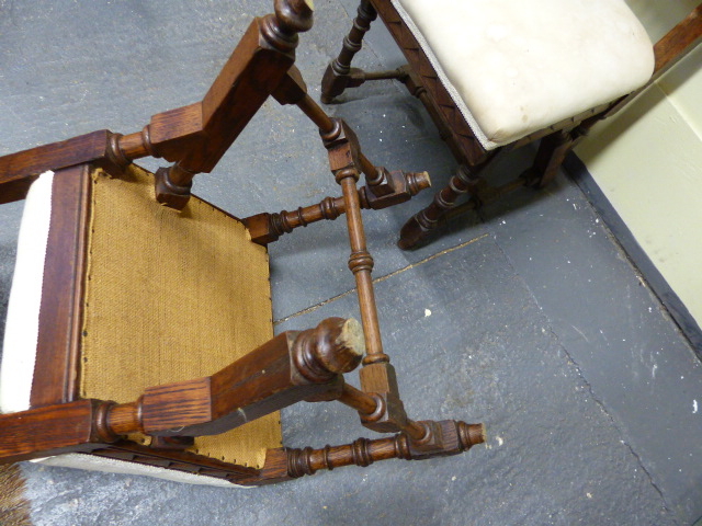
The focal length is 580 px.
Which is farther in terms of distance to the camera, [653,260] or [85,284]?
[653,260]

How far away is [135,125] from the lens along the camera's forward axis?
1.59 m

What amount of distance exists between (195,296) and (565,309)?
1037 mm

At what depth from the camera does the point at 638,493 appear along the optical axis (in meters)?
1.43

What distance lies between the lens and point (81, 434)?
2.44 feet

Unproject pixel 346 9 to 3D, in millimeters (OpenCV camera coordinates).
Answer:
(-16, -831, 1895)

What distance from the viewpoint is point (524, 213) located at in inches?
67.9

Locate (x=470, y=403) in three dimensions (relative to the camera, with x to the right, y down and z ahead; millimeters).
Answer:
(298, 353, 1449)

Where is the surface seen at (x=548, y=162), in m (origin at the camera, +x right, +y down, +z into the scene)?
(0.55, -0.28, 1.61)

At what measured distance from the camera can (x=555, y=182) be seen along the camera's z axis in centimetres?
179

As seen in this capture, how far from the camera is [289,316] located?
1.48m

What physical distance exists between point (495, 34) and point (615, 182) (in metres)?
0.81

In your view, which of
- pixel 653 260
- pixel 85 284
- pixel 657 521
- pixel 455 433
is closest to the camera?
pixel 85 284

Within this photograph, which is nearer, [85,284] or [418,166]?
[85,284]

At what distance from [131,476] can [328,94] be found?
1.14 metres

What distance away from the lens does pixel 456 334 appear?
1.52m

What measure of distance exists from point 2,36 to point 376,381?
1487 mm

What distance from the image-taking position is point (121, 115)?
5.24 ft

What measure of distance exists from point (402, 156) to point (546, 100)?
2.19 ft

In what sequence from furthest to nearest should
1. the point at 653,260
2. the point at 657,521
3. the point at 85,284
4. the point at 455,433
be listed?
the point at 653,260, the point at 657,521, the point at 455,433, the point at 85,284

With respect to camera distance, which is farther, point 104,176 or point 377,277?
point 377,277

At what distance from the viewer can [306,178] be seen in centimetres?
164

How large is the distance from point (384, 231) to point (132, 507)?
92 centimetres
